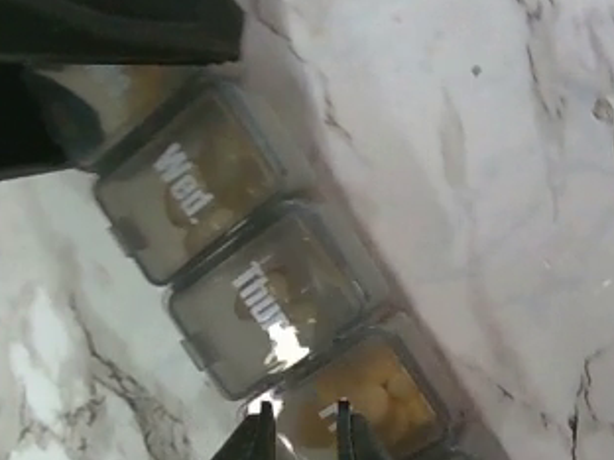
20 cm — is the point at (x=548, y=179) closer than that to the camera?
yep
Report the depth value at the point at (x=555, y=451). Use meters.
about 0.161 m
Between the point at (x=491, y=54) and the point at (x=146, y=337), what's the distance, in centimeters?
about 11.7 cm
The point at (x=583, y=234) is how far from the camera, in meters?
about 0.157 m
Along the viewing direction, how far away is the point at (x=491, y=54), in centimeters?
about 16.5 cm
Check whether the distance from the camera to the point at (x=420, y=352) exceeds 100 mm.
yep
